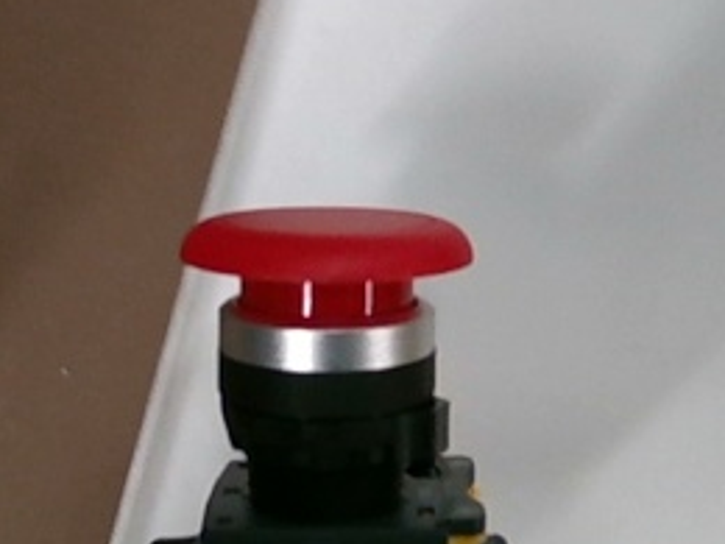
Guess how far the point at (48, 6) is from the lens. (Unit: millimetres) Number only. 333
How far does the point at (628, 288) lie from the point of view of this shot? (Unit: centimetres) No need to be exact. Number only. 30
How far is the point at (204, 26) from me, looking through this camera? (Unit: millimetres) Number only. 334
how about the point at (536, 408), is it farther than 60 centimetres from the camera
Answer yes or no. no
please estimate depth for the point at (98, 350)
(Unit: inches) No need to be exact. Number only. 14
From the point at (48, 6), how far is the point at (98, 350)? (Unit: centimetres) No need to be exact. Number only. 11
